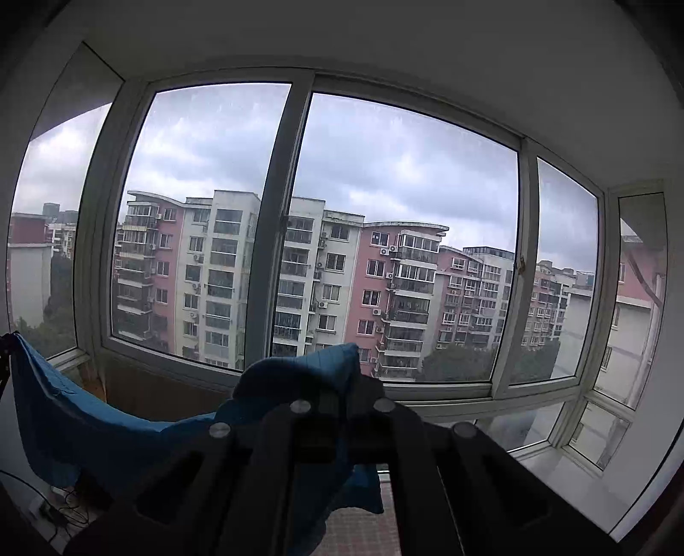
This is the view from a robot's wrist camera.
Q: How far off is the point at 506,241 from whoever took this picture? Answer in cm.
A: About 88.4 cm
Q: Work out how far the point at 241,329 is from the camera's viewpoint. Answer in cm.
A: About 78.0 cm
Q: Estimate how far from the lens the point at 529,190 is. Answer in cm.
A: About 83.6 cm
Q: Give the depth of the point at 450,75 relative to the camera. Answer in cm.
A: About 65.7 cm
